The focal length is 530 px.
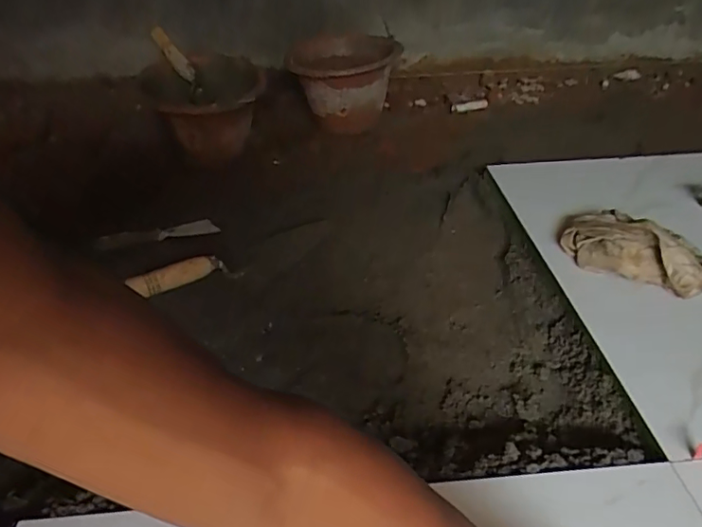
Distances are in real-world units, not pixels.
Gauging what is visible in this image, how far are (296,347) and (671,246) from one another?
49.4 centimetres

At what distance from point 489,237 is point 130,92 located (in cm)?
89.8

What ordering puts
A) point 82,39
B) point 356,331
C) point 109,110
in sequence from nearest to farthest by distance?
point 356,331 → point 82,39 → point 109,110

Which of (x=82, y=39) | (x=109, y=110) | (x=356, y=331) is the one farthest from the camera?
(x=109, y=110)

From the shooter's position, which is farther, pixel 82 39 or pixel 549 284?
pixel 82 39

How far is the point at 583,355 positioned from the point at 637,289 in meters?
0.124

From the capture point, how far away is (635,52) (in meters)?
1.358

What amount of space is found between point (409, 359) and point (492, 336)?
0.378ft

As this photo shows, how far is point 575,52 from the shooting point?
4.314ft

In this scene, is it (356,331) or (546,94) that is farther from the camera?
(546,94)

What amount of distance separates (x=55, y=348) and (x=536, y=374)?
560mm

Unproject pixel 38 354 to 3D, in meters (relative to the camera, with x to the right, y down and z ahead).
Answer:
(-0.117, 0.034, 0.199)

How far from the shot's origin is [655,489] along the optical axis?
18.70 inches

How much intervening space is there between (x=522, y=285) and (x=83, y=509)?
58.7 centimetres

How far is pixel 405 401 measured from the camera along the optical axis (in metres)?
0.618

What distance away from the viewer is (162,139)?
1.231 m

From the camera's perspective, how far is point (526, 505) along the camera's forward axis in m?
0.475

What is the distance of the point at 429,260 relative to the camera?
2.698 ft

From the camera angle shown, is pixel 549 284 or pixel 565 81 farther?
pixel 565 81

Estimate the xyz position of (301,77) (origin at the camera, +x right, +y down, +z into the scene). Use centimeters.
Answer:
(-9.7, -36.8, 105.0)

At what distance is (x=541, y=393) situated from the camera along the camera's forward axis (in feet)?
2.019

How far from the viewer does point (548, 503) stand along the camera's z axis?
0.475 metres

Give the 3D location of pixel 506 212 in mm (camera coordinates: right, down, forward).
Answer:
(249, -81, 851)
